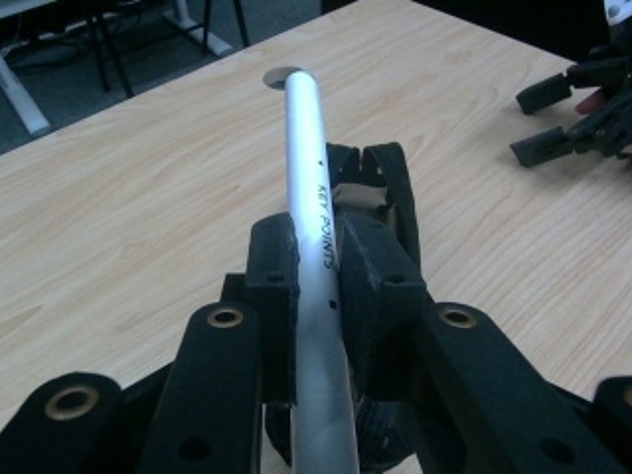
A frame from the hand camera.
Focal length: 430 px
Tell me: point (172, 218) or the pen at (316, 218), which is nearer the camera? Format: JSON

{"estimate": "pen at (316, 218)"}

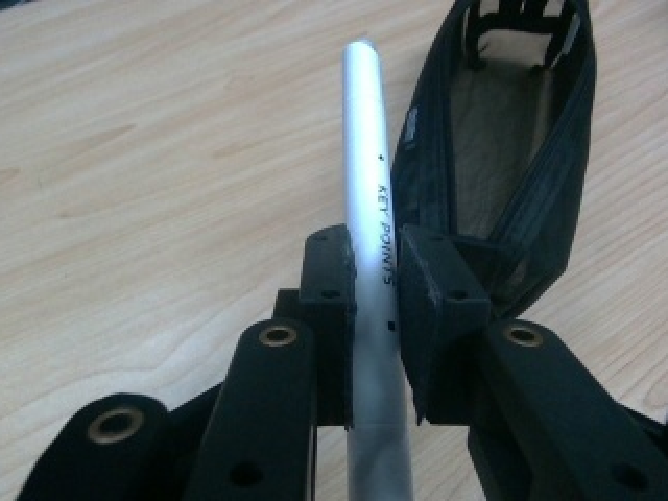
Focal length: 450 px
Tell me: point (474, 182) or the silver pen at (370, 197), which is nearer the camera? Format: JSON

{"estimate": "silver pen at (370, 197)"}

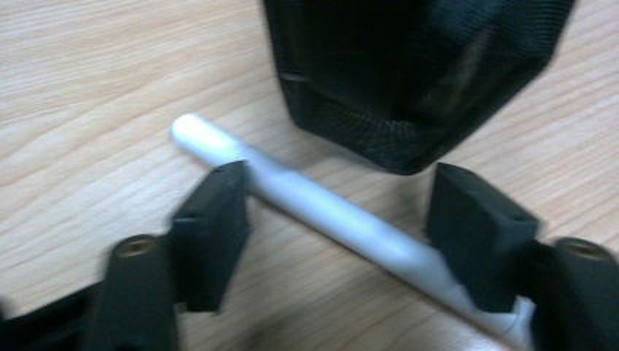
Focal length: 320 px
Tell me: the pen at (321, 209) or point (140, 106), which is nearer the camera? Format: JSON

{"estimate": "pen at (321, 209)"}

